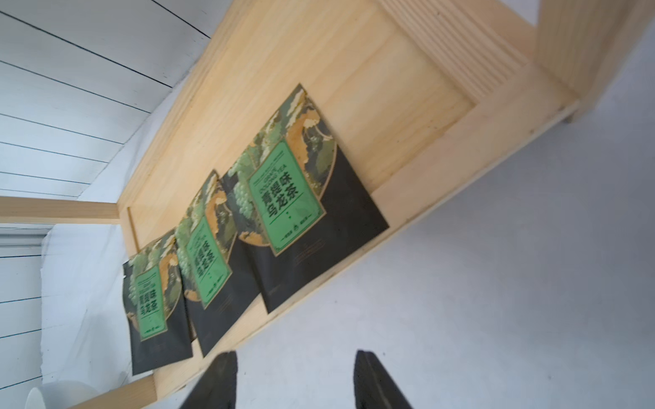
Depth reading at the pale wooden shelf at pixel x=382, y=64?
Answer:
Maybe 0.13 meters.
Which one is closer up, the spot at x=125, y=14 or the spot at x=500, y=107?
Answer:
The spot at x=500, y=107, by the look of it.
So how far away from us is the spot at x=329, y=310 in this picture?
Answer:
Somewhere near 0.16 meters.
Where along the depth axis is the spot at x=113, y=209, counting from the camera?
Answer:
Roughly 0.26 meters from the viewpoint.
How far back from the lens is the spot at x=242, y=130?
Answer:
It's about 0.18 meters away.
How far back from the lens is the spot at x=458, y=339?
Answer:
0.13 meters or so.
